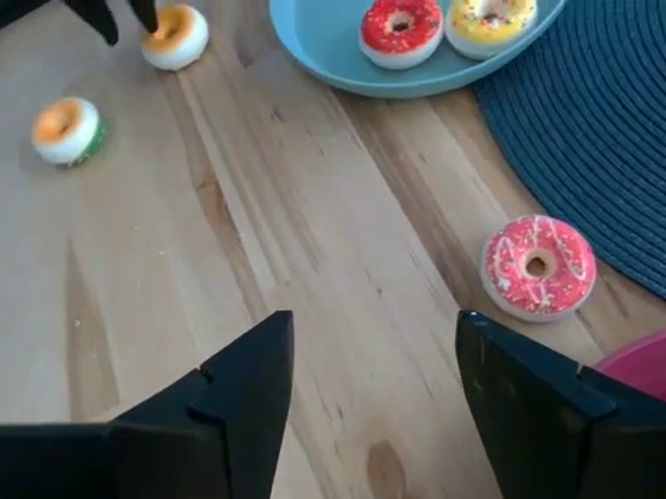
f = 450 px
viewer distance to the pink-iced donut at (539,266) - 0.199 m.
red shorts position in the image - No red shorts visible.
